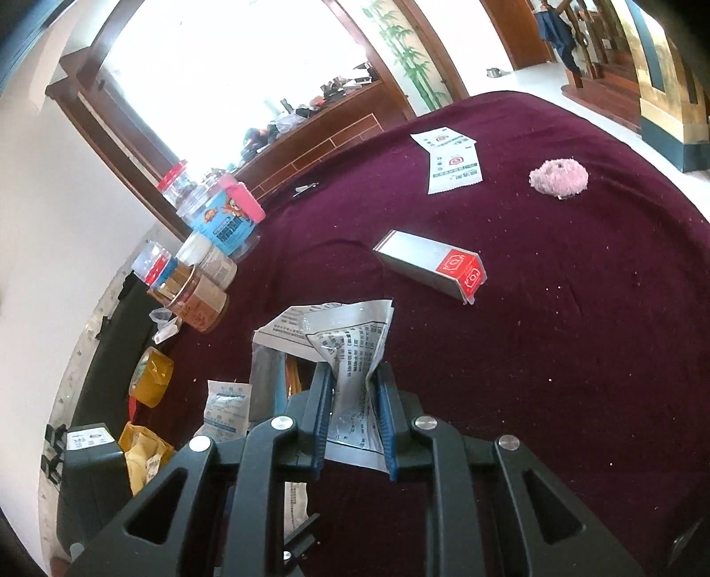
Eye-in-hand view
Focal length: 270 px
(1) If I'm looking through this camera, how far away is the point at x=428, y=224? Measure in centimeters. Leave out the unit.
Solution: 26.1
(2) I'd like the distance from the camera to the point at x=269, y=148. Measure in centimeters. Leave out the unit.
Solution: 100.5
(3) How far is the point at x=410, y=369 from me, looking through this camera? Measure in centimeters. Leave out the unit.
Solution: 17.7
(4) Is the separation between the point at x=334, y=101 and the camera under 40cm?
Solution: No
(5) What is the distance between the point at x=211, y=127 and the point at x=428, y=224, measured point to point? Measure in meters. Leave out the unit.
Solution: 1.480
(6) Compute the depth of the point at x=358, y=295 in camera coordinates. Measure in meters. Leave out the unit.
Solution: 0.253
